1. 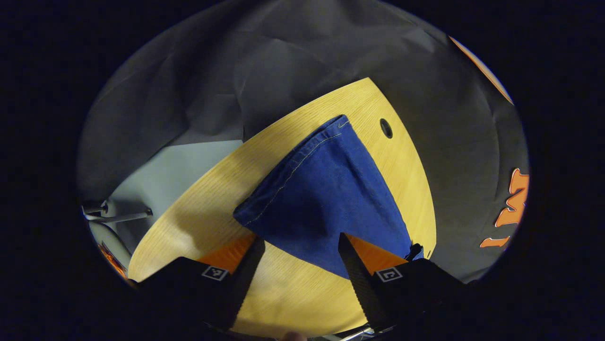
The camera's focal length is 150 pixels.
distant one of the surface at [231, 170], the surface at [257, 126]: the surface at [257, 126]
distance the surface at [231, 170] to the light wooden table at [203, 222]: 6.4 cm
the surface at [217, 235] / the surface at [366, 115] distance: 33.0 cm
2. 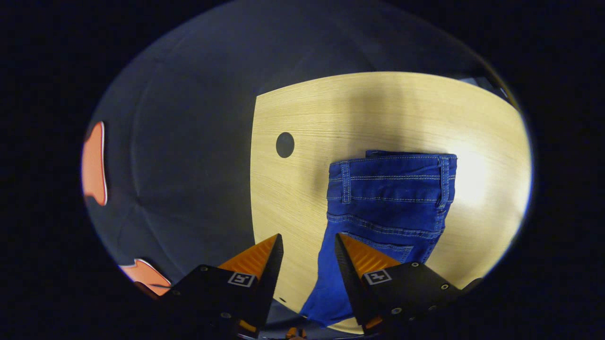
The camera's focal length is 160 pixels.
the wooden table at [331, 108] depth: 21.2 cm
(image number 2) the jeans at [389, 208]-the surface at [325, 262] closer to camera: the jeans at [389, 208]
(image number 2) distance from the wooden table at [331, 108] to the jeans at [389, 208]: 18.6 cm
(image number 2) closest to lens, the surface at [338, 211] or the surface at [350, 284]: the surface at [350, 284]
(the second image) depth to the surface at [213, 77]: 20.6 cm
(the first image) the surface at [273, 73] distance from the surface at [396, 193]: 49.4 cm
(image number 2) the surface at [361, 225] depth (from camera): 19.5 cm
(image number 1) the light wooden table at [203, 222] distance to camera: 11.3 cm
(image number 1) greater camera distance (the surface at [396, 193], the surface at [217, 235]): the surface at [396, 193]
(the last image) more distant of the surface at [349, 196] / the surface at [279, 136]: the surface at [279, 136]
